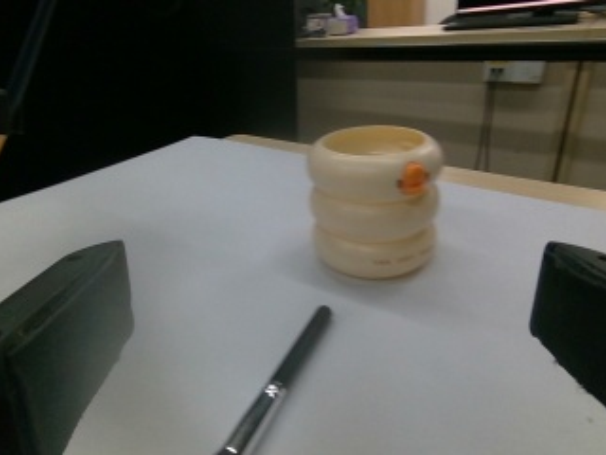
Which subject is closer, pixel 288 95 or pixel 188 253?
pixel 188 253

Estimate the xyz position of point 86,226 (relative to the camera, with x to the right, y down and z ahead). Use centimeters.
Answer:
(-23.8, -0.1, 44.4)

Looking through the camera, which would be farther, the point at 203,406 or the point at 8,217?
the point at 8,217

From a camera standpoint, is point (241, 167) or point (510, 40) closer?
point (241, 167)

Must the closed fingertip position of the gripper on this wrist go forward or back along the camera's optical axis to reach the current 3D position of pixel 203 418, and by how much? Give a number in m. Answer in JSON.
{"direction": "forward", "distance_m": 0.109}

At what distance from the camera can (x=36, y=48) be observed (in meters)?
0.224

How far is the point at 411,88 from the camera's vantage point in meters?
1.560

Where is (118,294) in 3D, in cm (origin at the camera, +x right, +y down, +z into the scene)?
(-3.4, 1.3, 7.6)

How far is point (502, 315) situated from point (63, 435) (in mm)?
275

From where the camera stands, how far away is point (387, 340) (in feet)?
0.866

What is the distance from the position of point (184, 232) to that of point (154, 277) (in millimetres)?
79

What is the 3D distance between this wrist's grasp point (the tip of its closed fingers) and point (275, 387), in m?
0.140

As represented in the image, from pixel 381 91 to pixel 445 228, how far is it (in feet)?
4.470

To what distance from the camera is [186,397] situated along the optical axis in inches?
9.21

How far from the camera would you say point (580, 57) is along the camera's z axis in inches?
40.60

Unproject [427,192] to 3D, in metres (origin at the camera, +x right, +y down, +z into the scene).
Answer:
(0.089, -0.025, 0.297)

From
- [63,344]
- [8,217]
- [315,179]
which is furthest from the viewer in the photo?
[8,217]

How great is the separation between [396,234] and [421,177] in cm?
4.5

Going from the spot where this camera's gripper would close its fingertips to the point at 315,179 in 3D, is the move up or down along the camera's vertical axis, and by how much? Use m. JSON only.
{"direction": "up", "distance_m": 0.042}

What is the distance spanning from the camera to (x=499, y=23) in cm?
128.0

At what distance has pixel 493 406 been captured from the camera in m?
0.216

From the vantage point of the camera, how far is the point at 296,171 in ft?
1.785

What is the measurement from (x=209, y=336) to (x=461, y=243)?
224mm

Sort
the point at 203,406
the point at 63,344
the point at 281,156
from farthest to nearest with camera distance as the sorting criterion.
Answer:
the point at 281,156
the point at 203,406
the point at 63,344

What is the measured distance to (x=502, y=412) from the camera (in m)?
0.213

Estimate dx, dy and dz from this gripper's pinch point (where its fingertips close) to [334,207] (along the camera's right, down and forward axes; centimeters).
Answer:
(1.7, -2.1, 19.4)

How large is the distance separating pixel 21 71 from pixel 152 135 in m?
0.846
